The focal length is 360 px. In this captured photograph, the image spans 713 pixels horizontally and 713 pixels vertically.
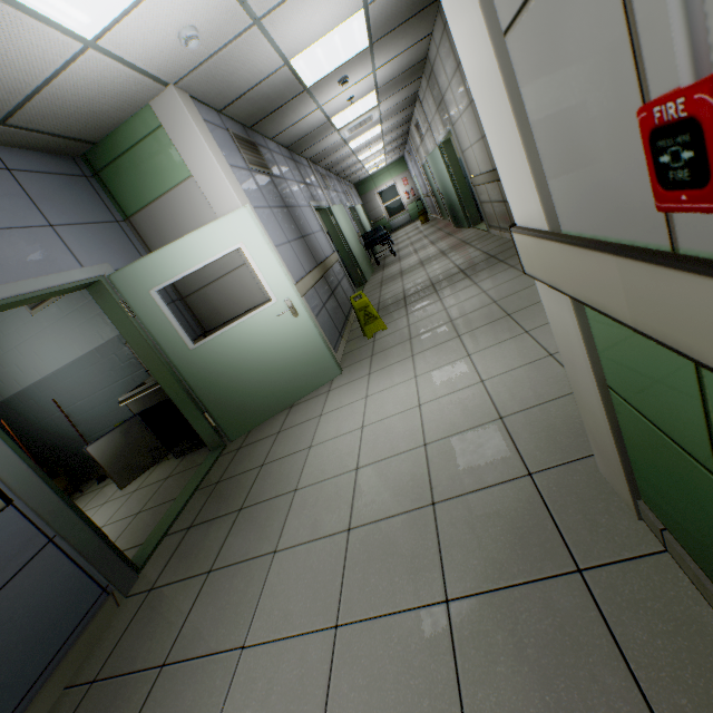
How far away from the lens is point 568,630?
45.2 inches

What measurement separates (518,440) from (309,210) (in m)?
6.06

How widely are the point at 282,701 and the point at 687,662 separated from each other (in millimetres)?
1349

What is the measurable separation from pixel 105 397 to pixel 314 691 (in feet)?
15.7

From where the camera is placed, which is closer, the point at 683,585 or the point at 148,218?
the point at 683,585

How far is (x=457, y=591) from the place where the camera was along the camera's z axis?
55.9 inches

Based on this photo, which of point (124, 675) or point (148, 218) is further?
point (148, 218)

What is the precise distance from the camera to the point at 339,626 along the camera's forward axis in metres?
1.53

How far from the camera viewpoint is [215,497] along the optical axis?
306cm

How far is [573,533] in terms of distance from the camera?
55.2 inches

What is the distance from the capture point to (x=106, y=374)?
4680 mm

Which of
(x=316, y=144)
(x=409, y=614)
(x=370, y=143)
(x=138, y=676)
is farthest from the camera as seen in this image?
(x=370, y=143)

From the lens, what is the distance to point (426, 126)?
30.3 feet

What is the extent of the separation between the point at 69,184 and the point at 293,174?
162 inches

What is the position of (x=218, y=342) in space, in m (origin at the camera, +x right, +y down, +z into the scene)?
(-1.42, -0.14, 3.69)

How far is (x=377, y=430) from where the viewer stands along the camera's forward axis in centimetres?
276

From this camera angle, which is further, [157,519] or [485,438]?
[157,519]

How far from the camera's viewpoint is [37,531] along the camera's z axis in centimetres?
216

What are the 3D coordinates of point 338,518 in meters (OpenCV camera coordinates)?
(-0.11, 0.96, 2.11)

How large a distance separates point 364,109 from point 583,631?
28.3ft

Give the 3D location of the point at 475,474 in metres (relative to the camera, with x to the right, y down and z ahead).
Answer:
(0.63, 0.63, 1.91)

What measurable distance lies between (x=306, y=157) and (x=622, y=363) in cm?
924

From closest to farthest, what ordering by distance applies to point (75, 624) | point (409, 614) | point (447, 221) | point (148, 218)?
point (409, 614) → point (75, 624) → point (148, 218) → point (447, 221)
